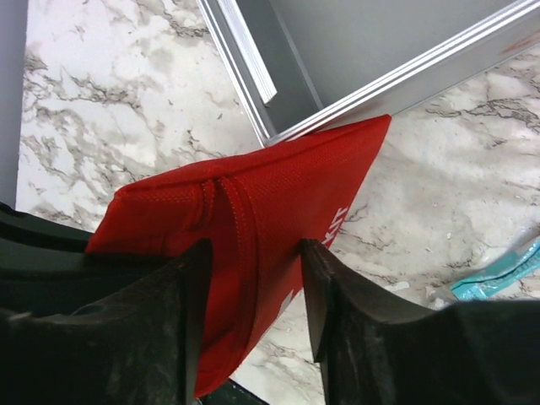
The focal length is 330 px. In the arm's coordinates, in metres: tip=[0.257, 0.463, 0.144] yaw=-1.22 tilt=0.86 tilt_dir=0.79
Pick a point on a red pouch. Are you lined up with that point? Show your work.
Red pouch: at (257, 202)
Spot straight below the gripper: (330, 209)
Gap right in the picture: about 0.016 m (measured parallel to the ground, though from here the point appears left of the landing spot)
Gap up in the picture: about 0.023 m
Picture right, in the arm's axes = (cos(yaw), sin(yaw)) = (cos(-1.22), sin(-1.22)) = (0.344, -0.939)
Picture up, in the arm's axes = (-sin(yaw), cos(yaw)) = (0.939, 0.344)
Move = gap right * picture right + gap up * picture up = 0.016 * (0.344, -0.939) + 0.023 * (0.939, 0.344) = (0.027, -0.007) m
Goal = tip + move = (0.257, 0.463) + (0.027, -0.007) = (0.284, 0.456) m
Length of the move = sqrt(0.027^2 + (-0.007)^2) = 0.028 m
Lined up (within 0.02 m)? 0.028 >= 0.02, so no
